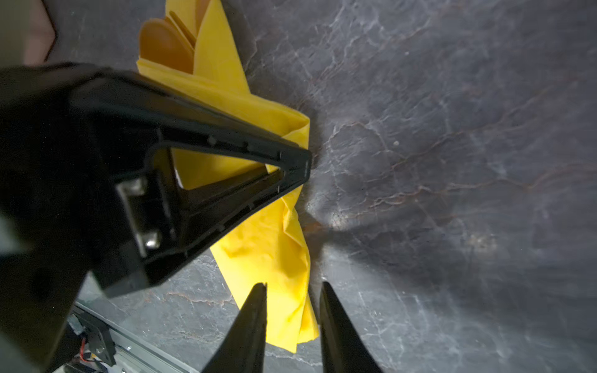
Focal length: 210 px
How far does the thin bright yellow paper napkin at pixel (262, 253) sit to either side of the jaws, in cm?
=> 1.7 left
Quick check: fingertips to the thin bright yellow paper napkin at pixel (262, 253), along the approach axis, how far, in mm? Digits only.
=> 32
